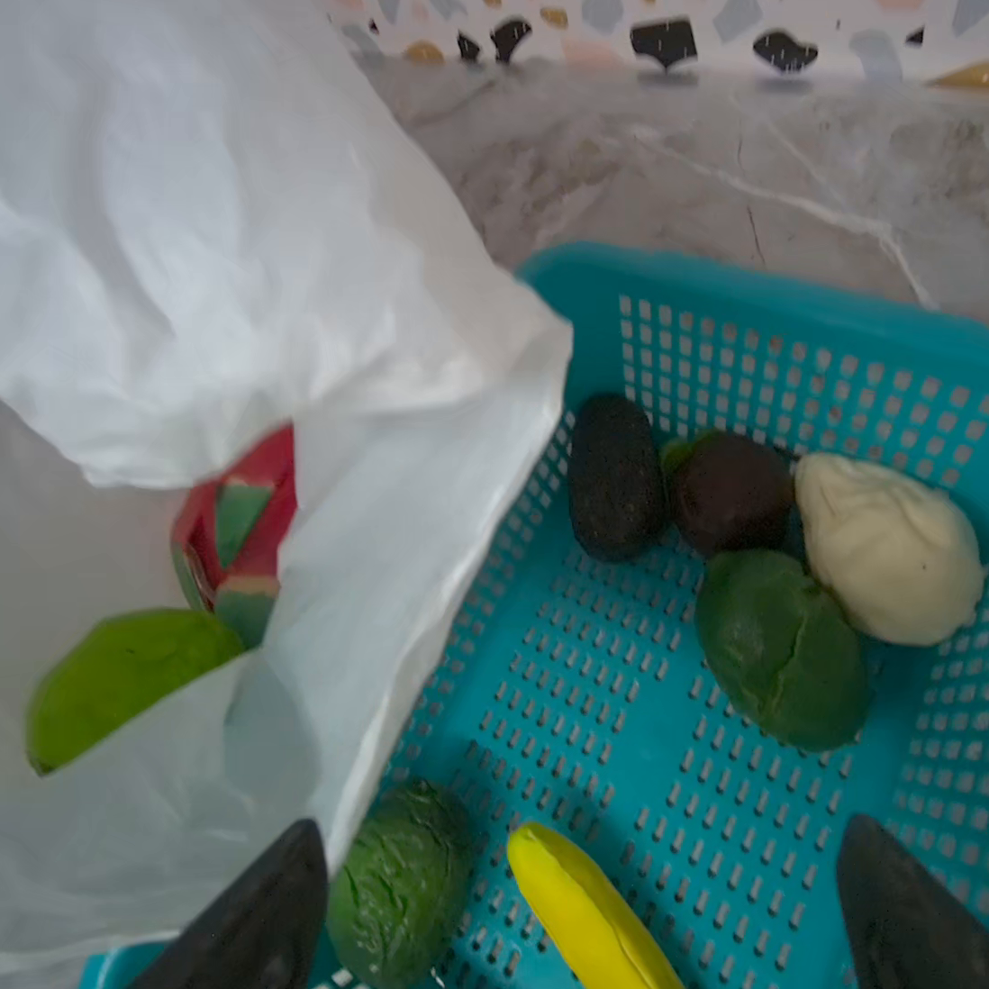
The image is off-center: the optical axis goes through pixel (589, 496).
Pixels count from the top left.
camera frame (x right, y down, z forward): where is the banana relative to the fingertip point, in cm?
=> (0.8, 10.6, 14.2)
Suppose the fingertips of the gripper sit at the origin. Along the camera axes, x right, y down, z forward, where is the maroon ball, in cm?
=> (6.8, -5.0, 18.4)
